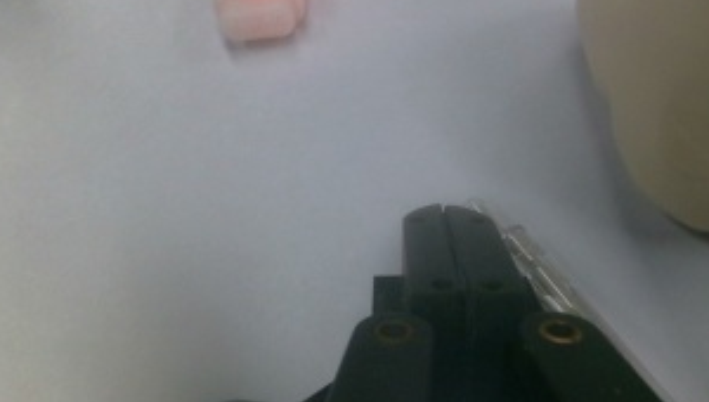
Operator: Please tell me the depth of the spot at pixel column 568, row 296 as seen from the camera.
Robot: About 4.0 in.
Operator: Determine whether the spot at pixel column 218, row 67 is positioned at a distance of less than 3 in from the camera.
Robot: no
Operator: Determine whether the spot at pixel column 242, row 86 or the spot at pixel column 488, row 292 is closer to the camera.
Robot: The spot at pixel column 488, row 292, it seems.
